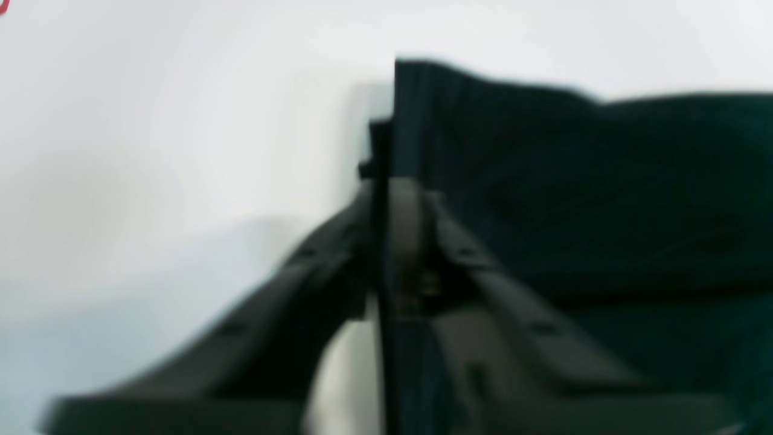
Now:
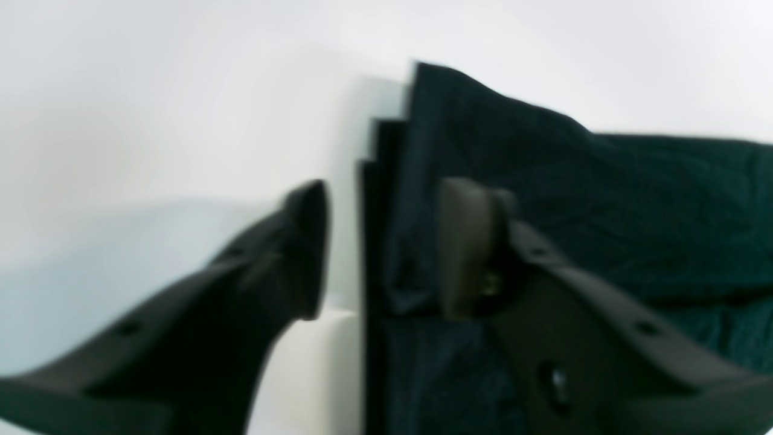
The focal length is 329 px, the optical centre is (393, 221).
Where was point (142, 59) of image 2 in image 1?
[183, 106]
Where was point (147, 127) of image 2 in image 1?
[188, 161]
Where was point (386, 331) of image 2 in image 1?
[395, 332]
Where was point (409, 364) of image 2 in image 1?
[418, 364]
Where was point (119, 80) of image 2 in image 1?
[166, 125]
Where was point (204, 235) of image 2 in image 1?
[234, 249]
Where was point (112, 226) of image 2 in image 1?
[164, 245]
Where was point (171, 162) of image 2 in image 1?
[207, 189]
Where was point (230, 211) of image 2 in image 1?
[255, 226]
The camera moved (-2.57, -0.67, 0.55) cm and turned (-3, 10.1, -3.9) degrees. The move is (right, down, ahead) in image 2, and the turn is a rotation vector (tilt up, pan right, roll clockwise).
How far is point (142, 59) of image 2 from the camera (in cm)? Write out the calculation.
Match in image 1: (183, 106)
Lens distortion: small
Without the rotation = (183, 106) rotated by (3, -10.1, 3.9) degrees = (94, 49)
Shift in x = 94 − 142 = -48 px
Pixels from centre = 94 − 393 = -299 px
Depth = (focal length × move right − pixels from centre × move ahead) ÷ shift = (329 × (-2.57) − (-299) × 0.55) ÷ (-48) = (-845.53 − (-164.45)) ÷ (-48) = -681.08 ÷ (-48) = 14.2 cm
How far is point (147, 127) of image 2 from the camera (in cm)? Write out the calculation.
Match in image 1: (188, 161)
Lens distortion: small
Without the rotation = (188, 161) rotated by (3, -10.1, 3.9) degrees = (99, 115)
Shift in x = 99 − 147 = -48 px
Pixels from centre = 99 − 393 = -294 px
Depth = (focal length × move right − pixels from centre × move ahead) ÷ shift = (329 × (-2.57) − (-294) × 0.55) ÷ (-48) = (-845.53 − (-161.7)) ÷ (-48) = -683.83 ÷ (-48) = 14.2 cm
